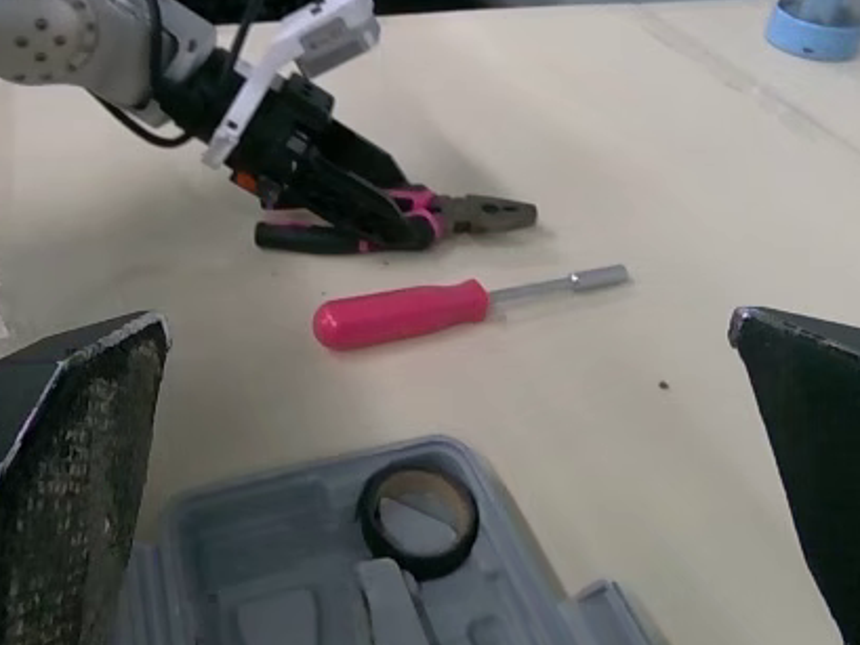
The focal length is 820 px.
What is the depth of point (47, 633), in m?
0.067
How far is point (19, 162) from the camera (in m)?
0.505
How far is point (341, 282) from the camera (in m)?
0.418
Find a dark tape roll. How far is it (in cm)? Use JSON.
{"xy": [411, 475], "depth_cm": 30.7}
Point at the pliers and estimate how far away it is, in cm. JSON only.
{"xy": [436, 215], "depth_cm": 44.3}
